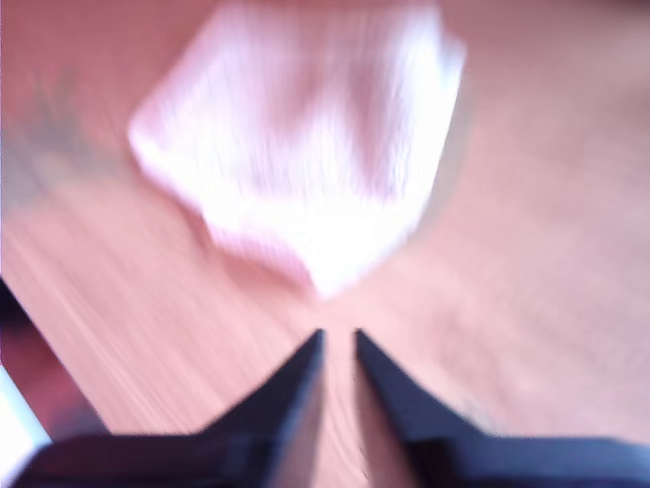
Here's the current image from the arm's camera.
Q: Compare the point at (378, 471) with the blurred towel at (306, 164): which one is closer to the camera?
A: The point at (378, 471) is nearer.
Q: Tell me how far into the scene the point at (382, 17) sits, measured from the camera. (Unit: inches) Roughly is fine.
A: It's about 14 in away.
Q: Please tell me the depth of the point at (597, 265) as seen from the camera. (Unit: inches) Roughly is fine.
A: About 9 in.
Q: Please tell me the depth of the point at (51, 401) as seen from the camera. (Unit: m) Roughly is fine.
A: Roughly 0.24 m from the viewpoint.
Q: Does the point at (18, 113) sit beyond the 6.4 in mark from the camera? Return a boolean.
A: true
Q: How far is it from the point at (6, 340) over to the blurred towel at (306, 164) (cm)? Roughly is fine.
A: The distance is about 20 cm.
